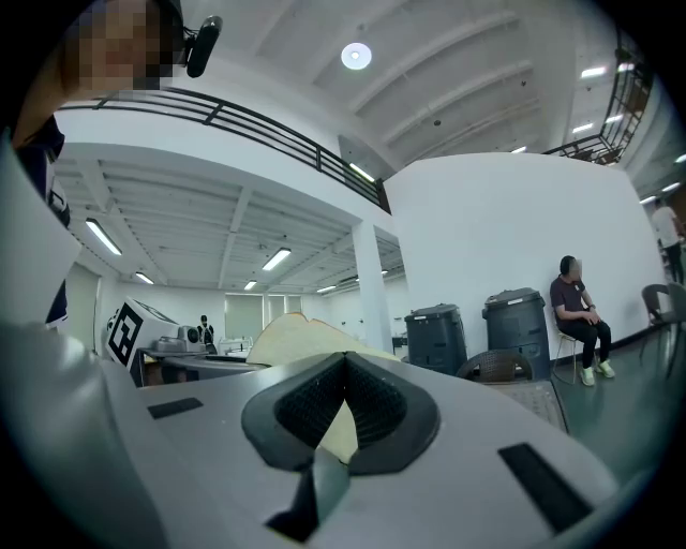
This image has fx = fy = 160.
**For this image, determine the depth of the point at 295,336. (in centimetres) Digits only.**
15

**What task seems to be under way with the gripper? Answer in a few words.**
Handling a pale yellowish object

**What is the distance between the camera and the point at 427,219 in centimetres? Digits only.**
246

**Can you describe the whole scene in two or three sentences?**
A fisheye view looks out past dark gripper jaws into a large white hall with a railed upper level and ceiling lights. A pale yellowish object is visible behind and between the jaws, and part of a person with a blurred face is at the upper left. To the right, someone in dark clothes sits against a white wall near two large dark bins.

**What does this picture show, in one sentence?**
It shows a wide-angle gripper-camera view of dark jaws by a pale yellowish item, inside a bright white room with people and large bins.

